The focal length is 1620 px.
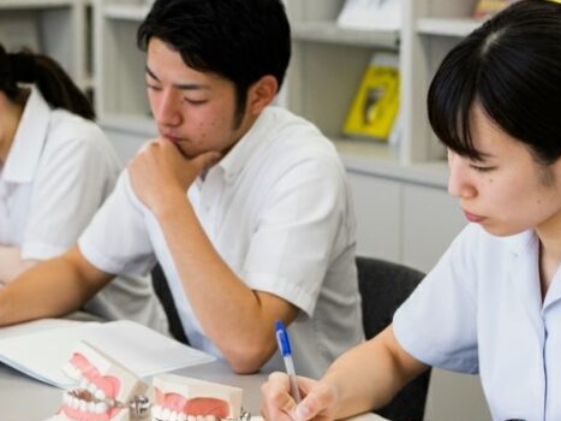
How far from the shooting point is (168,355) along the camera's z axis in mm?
2310

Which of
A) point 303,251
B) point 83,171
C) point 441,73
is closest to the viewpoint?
point 441,73

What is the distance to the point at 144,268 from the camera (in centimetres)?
271

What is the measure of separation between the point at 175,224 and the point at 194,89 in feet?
0.66

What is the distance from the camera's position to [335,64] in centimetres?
444

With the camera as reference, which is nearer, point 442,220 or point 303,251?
point 303,251

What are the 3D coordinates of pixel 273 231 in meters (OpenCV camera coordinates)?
(-0.01, 0.03, 2.38)

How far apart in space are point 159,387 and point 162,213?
1.93 ft

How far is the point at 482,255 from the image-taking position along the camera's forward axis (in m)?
1.96

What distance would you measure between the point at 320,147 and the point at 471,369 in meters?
0.51

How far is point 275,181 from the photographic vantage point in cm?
244

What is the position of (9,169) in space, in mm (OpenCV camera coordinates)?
(-503, -77, 2981)

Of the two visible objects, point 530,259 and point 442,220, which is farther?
point 442,220

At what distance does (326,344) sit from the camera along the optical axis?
252cm

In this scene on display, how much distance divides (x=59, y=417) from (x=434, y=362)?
1.57ft

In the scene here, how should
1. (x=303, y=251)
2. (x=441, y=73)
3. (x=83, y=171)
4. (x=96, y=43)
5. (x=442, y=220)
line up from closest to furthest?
(x=441, y=73) < (x=303, y=251) < (x=83, y=171) < (x=442, y=220) < (x=96, y=43)

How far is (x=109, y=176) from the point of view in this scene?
3024 mm

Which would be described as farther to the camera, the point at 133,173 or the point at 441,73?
the point at 133,173

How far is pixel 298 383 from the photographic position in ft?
6.24

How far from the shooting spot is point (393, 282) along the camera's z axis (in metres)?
2.55

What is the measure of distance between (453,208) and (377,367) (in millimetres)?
1743

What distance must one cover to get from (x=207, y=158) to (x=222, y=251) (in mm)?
161

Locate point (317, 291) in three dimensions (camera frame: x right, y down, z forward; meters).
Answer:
(0.06, 0.12, 2.40)
